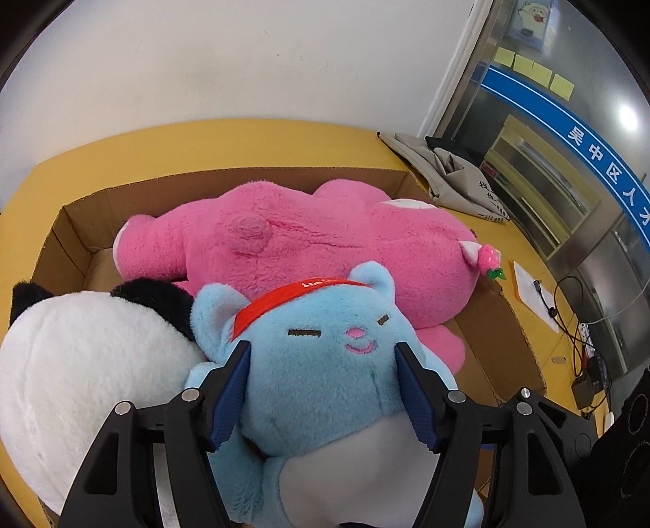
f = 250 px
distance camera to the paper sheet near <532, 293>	0.380m
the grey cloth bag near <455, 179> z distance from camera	0.480m
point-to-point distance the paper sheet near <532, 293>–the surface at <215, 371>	0.564m
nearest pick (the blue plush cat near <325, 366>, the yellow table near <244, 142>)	The blue plush cat
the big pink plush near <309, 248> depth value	0.150m
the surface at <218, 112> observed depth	0.498m
